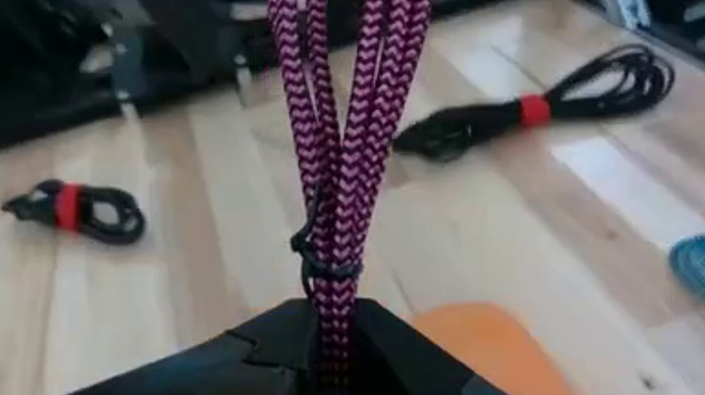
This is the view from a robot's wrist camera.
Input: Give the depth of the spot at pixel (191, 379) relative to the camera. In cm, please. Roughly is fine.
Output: 6
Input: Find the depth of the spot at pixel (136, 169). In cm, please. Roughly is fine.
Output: 45
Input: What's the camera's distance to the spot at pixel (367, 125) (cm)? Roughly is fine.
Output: 9
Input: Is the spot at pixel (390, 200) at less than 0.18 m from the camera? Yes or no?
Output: no
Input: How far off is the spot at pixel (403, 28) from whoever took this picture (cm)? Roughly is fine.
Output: 9
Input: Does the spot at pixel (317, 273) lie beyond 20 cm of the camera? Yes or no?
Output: no
